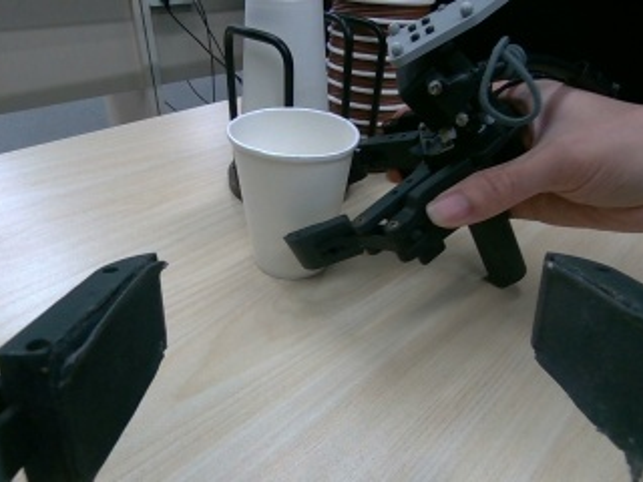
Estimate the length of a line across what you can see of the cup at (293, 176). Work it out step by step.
True span ~ 10.9 cm
Opposite edges: (293, 107), (293, 278)
Apparent span = 278 - 107 = 171 px
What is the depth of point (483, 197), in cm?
19.5
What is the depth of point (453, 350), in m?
0.24
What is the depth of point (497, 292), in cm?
28.1
